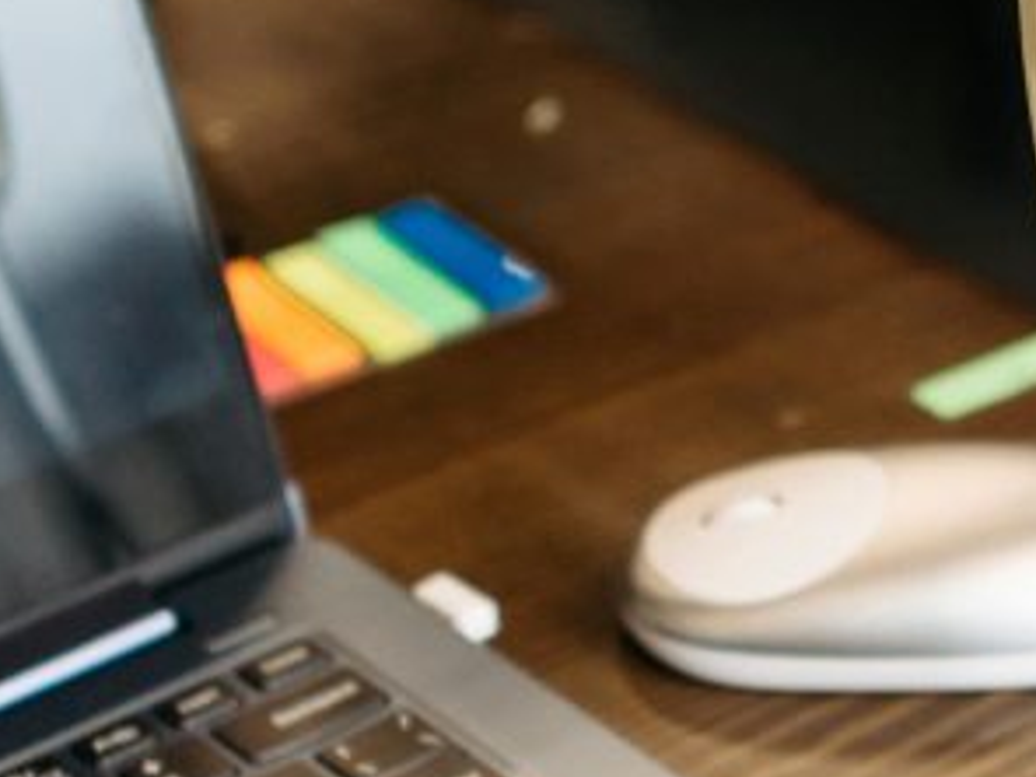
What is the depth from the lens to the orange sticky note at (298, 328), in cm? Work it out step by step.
Edge pixels: (255, 259), (299, 393)
Actual size across the line of sight ≈ 3.7 cm
Size in pixels = √((299 − 255)² + (393 − 259)²) = 141 px
Focal length ≈ 3280 px
Depth = focal length × actual size / size in pixels = 3280 × 3.7 / 141 = 86.1 cm
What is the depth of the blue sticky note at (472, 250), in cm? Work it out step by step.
Edge pixels: (398, 203), (533, 309)
Actual size across the line of sight ≈ 4.7 cm
Size in pixels = √((533 − 398)² + (309 − 203)²) = 172 px
Depth = focal length × actual size / size in pixels = 3280 × 4.7 / 172 = 89.6 cm
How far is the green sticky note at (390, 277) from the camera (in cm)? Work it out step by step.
Edge pixels: (336, 225), (467, 333)
Actual size across the line of sight ≈ 4.6 cm
Size in pixels = √((467 − 336)² + (333 − 225)²) = 170 px
Depth = focal length × actual size / size in pixels = 3280 × 4.6 / 170 = 88.8 cm
